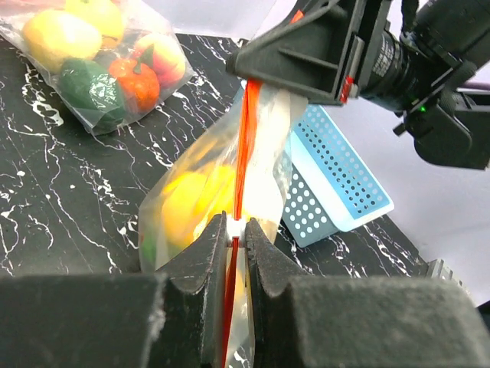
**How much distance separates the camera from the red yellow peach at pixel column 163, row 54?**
441 millimeters

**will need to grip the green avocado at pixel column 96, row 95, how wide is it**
58 millimeters

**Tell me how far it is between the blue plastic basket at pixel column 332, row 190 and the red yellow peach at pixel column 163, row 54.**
402 millimeters

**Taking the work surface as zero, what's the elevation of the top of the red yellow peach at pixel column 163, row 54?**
83 millimeters

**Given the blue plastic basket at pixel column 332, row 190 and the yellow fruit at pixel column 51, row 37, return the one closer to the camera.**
the yellow fruit

